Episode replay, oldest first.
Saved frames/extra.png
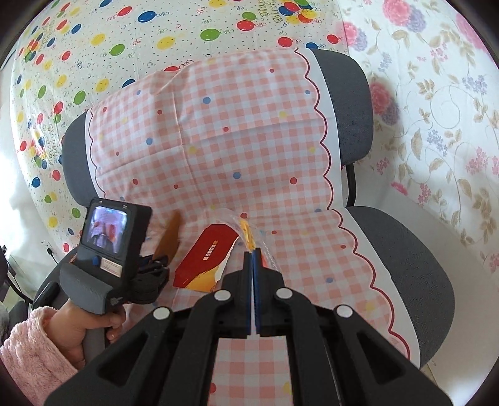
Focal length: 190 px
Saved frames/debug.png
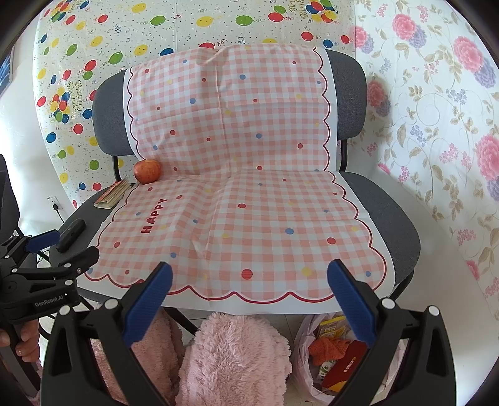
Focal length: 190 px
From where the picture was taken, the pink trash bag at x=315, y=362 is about 34.7 centimeters away.
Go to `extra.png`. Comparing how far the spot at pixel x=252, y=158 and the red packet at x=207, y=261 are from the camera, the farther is the spot at pixel x=252, y=158.
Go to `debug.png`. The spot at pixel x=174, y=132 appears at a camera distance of 44.1 centimeters.
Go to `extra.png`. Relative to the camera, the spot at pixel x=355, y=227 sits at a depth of 31.0 centimeters.
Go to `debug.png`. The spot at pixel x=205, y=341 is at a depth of 21.5 centimeters.
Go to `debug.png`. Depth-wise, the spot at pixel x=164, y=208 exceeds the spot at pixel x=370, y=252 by 10.7 centimeters.
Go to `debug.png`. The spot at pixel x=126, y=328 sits 5.5 centimeters from the camera.
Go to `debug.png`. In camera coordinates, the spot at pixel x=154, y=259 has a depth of 26.4 centimeters.
